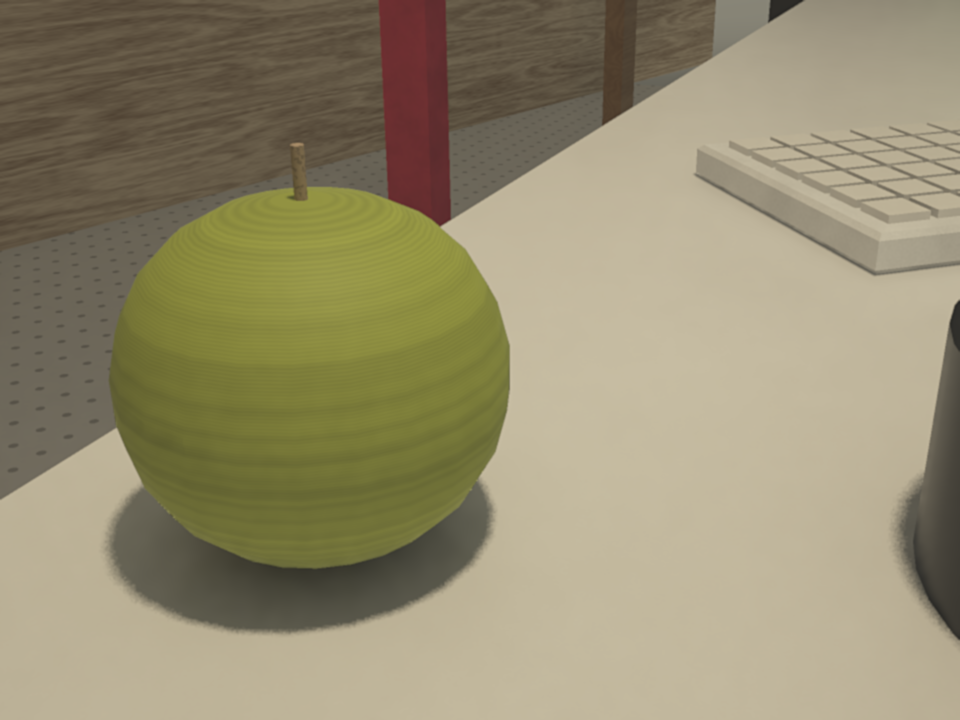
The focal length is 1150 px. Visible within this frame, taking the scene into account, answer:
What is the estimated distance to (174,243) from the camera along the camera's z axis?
209 mm

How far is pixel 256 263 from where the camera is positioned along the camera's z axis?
19.6 centimetres

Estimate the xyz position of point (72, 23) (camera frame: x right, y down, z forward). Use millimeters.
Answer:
(-972, -803, 2747)

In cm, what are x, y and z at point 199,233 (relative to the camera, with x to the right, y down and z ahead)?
(-5.0, -2.3, 20.7)

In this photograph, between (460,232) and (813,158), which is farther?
(813,158)

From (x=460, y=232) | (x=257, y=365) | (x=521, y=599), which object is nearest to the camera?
(x=257, y=365)

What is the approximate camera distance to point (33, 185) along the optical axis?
9.124ft

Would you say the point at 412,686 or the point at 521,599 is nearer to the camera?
the point at 412,686

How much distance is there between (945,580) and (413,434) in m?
0.100

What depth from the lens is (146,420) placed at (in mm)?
199

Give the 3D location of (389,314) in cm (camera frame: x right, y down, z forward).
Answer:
(-1.5, -0.8, 19.5)

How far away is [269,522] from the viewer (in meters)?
0.199

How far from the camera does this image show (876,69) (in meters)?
0.707

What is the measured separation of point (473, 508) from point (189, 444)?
7.4 cm

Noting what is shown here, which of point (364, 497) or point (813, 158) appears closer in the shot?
point (364, 497)

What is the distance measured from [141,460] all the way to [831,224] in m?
0.270

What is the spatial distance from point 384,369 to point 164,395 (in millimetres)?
38

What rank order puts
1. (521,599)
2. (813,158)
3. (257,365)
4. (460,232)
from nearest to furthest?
(257,365)
(521,599)
(460,232)
(813,158)

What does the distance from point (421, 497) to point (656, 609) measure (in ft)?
0.163

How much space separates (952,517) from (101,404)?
6.354 ft

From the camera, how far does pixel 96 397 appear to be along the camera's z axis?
2.020 meters

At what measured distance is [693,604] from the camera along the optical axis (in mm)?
216

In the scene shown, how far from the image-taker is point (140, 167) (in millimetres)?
2989
